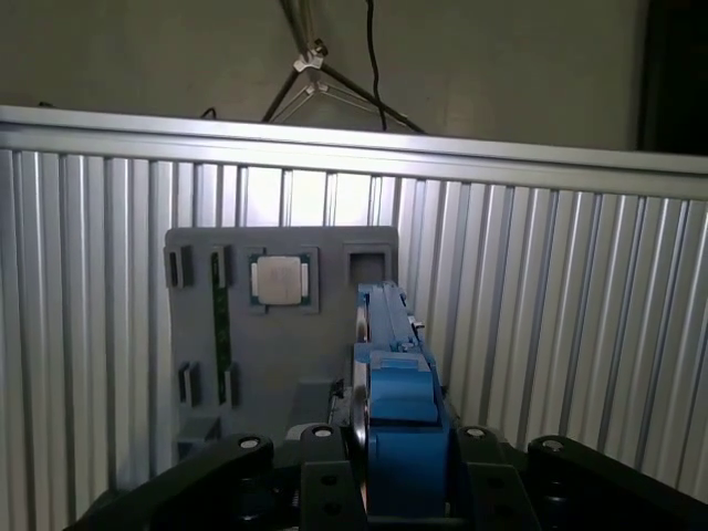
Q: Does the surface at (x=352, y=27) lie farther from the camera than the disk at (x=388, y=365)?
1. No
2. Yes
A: 2
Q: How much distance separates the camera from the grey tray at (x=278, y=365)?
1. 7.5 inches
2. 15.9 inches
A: 2
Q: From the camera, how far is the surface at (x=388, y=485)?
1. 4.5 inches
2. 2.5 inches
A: 1
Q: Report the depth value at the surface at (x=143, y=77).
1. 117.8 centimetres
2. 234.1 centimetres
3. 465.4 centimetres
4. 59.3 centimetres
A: 1
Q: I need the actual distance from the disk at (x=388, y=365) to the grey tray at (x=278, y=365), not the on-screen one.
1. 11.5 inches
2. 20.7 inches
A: 1
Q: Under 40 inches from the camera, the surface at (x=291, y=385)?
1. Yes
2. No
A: 1
